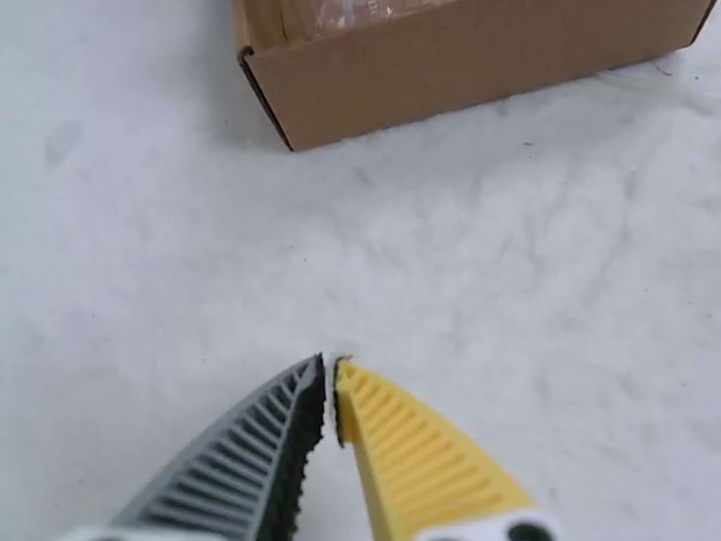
(1) Of the point at x=408, y=336 and the point at x=476, y=130, is the latter farther from the camera?
Solution: Yep
(2) Does the point at x=676, y=517 lie beyond 6cm of the camera?
Solution: Yep
(3) Which of these is closer to the viewer: the point at x=41, y=296 or the point at x=58, y=156? Use a full sentence.
Solution: Comparing the point at x=41, y=296 and the point at x=58, y=156, the smaller distance from the camera belongs to the point at x=41, y=296.
(4) Determine whether the point at x=343, y=122 is located at a distance greater than 41cm from the camera.
Solution: Nope
(5) Camera distance of the point at x=324, y=19? Give it in centimetres. Use a full sentence.
Solution: The distance between the lens and the point at x=324, y=19 is 23.1cm.
(6) The point at x=343, y=122 from the point at x=324, y=19, distance? Give it in centimetres. Tell me briefly.
Solution: The point at x=343, y=122 and the point at x=324, y=19 are 6.2cm apart.
